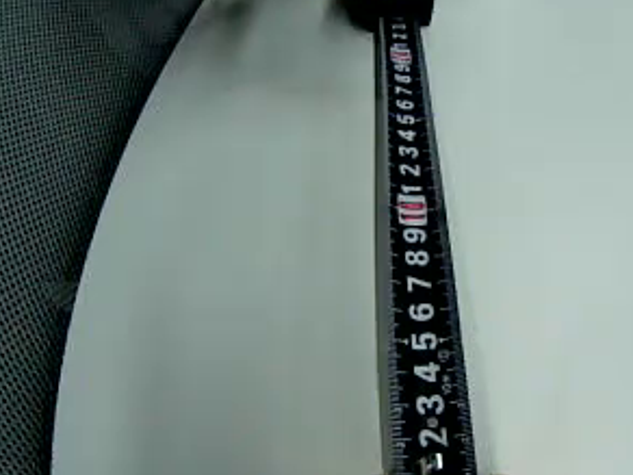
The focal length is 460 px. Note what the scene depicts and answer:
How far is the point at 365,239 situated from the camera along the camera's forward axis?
6.78 inches

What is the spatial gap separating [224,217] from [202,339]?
0.178 ft

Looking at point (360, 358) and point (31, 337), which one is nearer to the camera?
point (360, 358)

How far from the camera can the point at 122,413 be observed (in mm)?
161

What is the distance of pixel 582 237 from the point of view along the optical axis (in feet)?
0.489

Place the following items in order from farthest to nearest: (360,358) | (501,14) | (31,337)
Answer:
1. (501,14)
2. (31,337)
3. (360,358)

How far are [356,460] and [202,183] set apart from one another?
141mm

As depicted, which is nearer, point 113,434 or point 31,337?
point 113,434

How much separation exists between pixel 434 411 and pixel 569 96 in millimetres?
163

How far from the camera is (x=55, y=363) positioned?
20.3cm

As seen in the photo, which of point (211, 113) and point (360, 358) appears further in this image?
point (211, 113)

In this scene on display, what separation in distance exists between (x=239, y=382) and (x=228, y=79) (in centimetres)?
17.6

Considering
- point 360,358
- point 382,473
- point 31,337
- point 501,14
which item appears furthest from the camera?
point 501,14

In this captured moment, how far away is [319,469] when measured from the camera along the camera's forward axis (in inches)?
5.19

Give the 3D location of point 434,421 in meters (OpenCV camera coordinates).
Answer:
(0.031, 0.050, 0.115)

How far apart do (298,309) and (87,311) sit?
0.341 ft

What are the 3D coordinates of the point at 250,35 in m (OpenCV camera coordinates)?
(-0.048, -0.130, 0.280)

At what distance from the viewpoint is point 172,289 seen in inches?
7.25

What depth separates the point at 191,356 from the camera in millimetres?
165

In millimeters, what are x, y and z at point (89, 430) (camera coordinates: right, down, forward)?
(-97, 74, 160)

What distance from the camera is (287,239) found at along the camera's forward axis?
7.16 inches

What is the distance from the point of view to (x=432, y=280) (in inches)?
5.64

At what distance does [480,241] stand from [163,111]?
0.642ft
